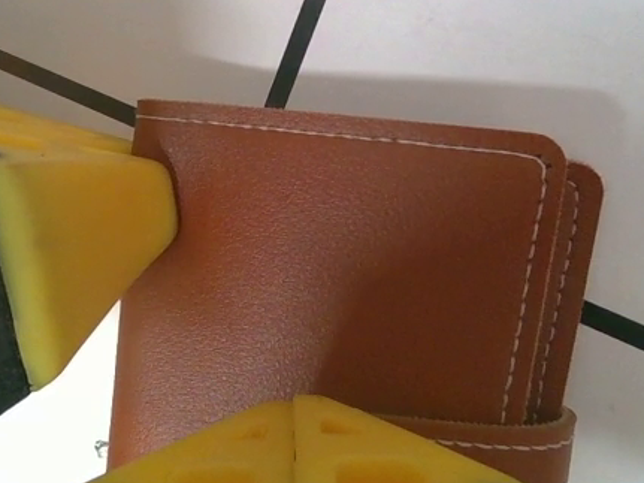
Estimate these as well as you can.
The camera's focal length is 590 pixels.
Operator: nearer the camera? point [0, 464] or point [499, 307]
Tell me briefly.
Robot: Point [499, 307], it seems.
Operator: Point [66, 295] — depth? Tell me briefly.
Robot: Depth: 3.2 inches.
Operator: how about point [209, 476], is it farther than 1 inch from the camera
Robot: yes
